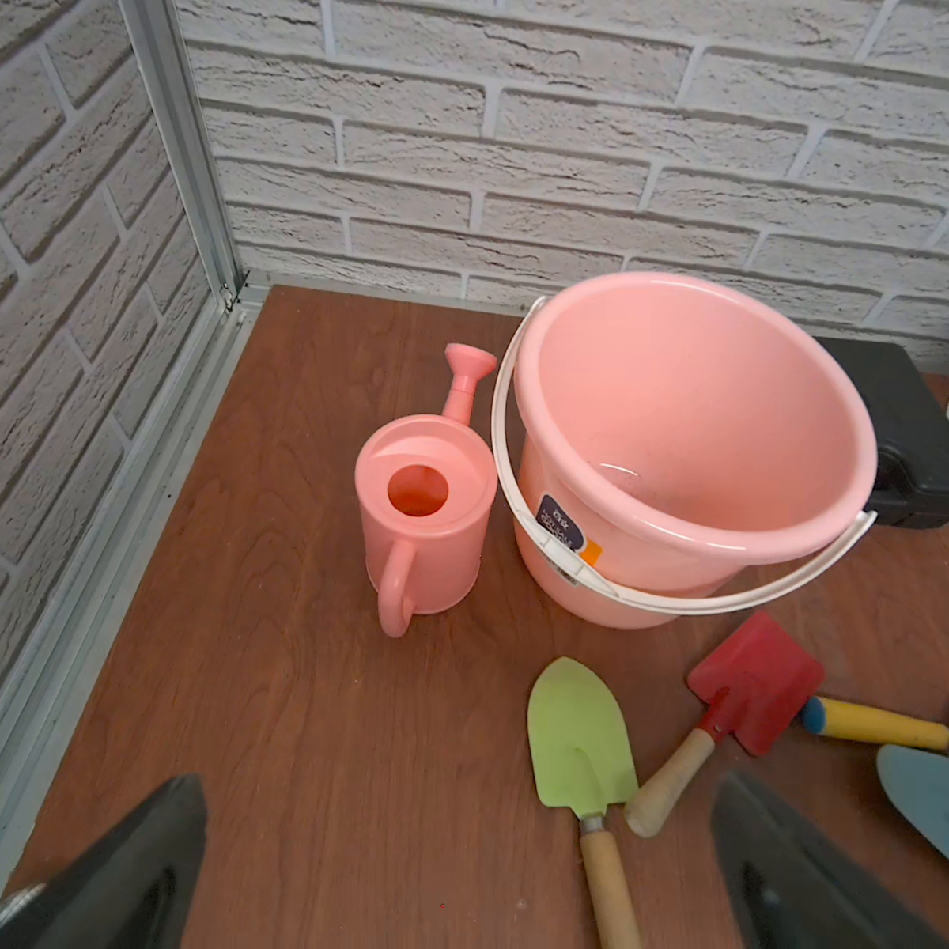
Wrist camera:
Query: From the camera's view, which way, right or left, would the matte green trowel need to slide to meet the gripper?
(1) right (2) left
Result: 2
Query: Which direction, right or left, in the camera's frame, would you tell someone to slide the gripper so it sits level with the matte green trowel side to side?
(1) right (2) left
Result: 1
